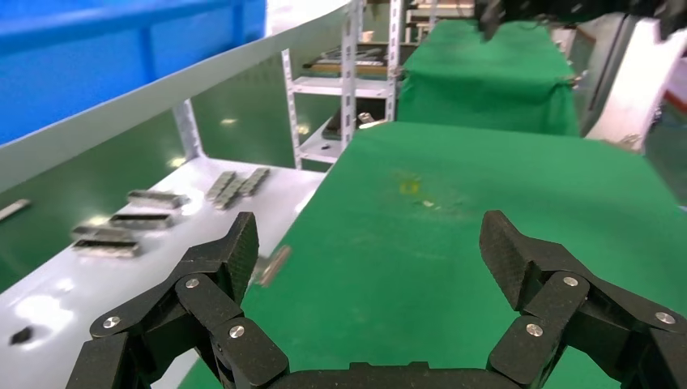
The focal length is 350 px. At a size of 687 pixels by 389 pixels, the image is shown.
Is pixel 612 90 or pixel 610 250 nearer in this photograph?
pixel 610 250

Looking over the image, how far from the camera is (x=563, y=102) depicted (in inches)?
47.05

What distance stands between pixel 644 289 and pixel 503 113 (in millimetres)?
988

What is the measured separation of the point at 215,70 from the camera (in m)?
0.34

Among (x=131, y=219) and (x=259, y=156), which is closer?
(x=131, y=219)

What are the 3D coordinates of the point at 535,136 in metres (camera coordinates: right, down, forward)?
(0.431, -0.140, 0.789)

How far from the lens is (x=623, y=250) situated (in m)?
0.50

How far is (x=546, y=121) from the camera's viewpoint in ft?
4.15

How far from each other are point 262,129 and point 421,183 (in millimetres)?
2430

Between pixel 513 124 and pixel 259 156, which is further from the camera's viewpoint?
pixel 259 156

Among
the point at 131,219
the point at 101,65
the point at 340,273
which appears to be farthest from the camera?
the point at 131,219

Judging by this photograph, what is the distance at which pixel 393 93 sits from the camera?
1394mm

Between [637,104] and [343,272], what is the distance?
1838 millimetres

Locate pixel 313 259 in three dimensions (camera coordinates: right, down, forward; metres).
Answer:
(-0.043, 0.086, 0.499)

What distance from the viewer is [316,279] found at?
469mm

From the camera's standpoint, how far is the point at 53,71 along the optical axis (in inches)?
8.47

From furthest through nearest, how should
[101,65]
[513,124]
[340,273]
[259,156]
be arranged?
[259,156] → [513,124] → [340,273] → [101,65]

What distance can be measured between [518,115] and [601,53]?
82.9 centimetres

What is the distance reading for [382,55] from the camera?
1.68 metres

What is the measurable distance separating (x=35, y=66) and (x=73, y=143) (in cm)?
5.2

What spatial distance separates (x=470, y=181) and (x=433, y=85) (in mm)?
755

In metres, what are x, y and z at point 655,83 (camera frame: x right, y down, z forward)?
(1.375, -0.512, 1.544)

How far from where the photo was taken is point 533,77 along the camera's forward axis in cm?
121.6
